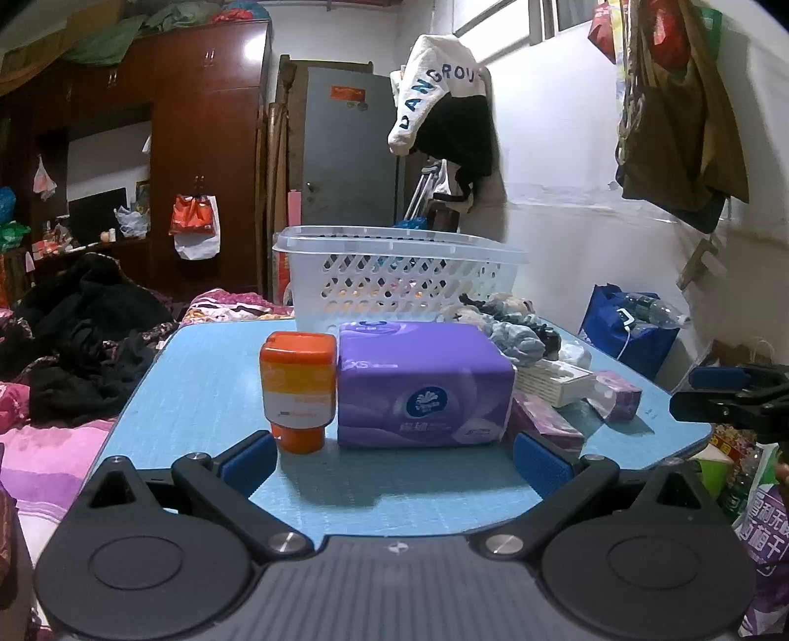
### Does the orange bottle measure less than 2 cm from side to side? True or false?
false

### The purple tissue pack is how far from the camera? Round it.
23 cm

### Farther one, the orange bottle or the blue table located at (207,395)?
the blue table

